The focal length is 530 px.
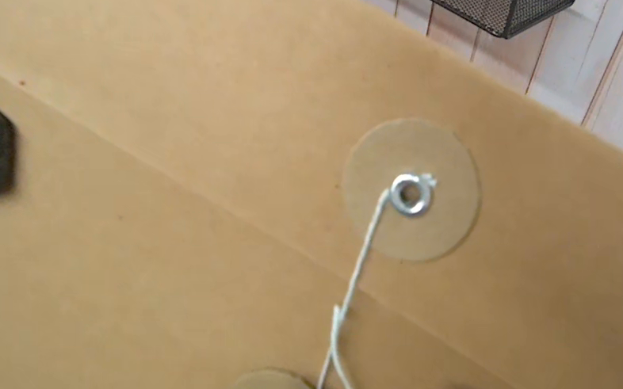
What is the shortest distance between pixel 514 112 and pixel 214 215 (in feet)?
0.196

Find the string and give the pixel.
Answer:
(361,263)

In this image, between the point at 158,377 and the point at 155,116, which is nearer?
the point at 155,116

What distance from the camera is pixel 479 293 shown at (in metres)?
0.096

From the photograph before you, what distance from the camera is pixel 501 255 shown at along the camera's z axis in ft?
0.303

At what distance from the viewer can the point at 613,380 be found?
92 mm

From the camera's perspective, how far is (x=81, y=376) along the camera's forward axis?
133 mm

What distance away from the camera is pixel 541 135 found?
8.4 centimetres

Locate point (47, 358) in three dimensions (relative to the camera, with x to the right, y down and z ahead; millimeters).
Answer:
(-60, 34, 135)

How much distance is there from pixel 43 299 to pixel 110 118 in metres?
0.046

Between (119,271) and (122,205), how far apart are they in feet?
0.047

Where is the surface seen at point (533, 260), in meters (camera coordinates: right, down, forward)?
(0.039, 0.010, 0.091)

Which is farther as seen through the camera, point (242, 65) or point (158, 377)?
point (158, 377)

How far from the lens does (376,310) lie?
103mm

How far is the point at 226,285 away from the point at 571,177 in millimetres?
69

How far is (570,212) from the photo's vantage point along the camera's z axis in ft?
0.283

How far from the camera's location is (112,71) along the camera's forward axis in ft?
0.340
